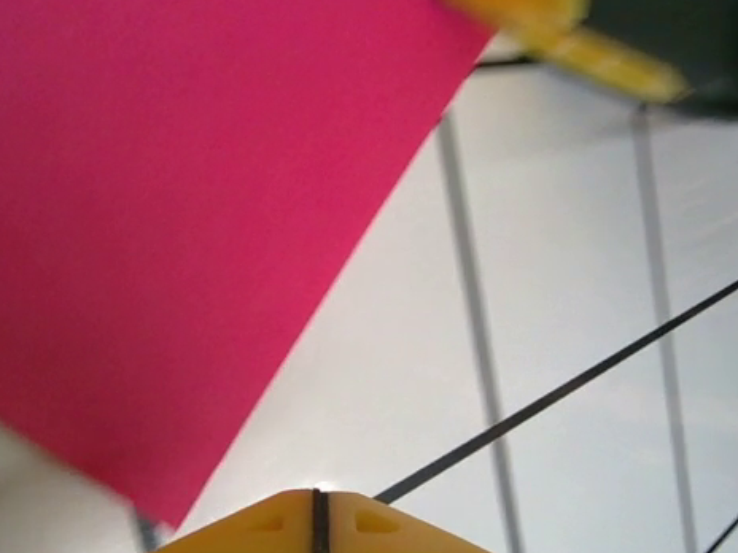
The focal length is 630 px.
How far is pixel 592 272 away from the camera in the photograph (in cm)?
21.2

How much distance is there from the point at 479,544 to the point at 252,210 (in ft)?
0.370

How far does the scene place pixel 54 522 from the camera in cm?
10.4

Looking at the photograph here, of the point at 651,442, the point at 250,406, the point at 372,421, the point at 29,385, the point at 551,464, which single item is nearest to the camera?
the point at 29,385

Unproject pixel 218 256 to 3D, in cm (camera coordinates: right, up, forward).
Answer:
(-3.0, 0.4, 12.5)

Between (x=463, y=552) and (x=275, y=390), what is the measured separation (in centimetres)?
6.8

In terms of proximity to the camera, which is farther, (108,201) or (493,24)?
(493,24)

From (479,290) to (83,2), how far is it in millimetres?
117

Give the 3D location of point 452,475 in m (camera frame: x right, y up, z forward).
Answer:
(0.022, -0.053, 0.168)

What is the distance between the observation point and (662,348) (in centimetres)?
24.2

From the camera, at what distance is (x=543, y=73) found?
0.641 feet

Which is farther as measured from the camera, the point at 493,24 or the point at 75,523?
the point at 493,24

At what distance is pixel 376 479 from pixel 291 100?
9.0 centimetres

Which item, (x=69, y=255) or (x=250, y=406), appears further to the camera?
(x=250, y=406)

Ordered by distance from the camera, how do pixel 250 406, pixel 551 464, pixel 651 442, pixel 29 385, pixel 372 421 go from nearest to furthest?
1. pixel 29 385
2. pixel 250 406
3. pixel 372 421
4. pixel 551 464
5. pixel 651 442

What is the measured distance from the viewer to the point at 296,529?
0.077 meters

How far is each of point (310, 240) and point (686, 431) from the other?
19.0 cm

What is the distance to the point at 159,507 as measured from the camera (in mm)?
116

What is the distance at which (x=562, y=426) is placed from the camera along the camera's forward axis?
0.658 feet

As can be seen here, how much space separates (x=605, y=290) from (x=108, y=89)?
0.169 meters

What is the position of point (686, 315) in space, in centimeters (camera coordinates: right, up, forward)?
(12.3, -1.5, 25.4)

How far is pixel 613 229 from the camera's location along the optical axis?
8.66 inches

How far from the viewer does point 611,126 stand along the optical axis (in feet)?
0.722
